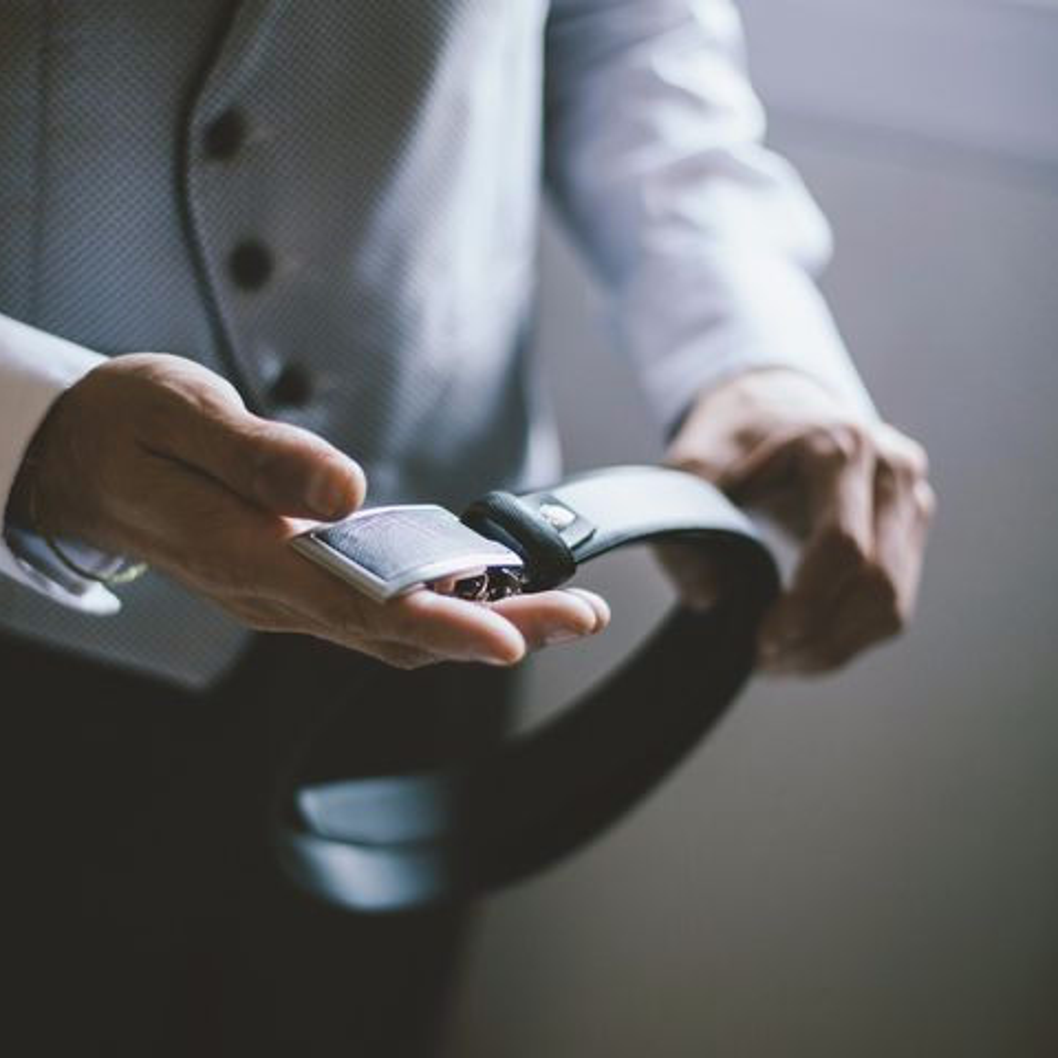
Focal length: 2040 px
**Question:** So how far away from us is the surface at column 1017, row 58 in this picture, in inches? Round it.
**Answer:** 39 in.

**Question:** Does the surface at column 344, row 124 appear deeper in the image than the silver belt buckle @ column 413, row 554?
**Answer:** Yes.

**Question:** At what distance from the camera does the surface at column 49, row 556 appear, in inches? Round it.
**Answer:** 28 in.

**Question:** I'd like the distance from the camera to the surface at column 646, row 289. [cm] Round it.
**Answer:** 88 cm.

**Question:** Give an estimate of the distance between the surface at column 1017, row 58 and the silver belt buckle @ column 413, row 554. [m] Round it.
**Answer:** 0.55 m.

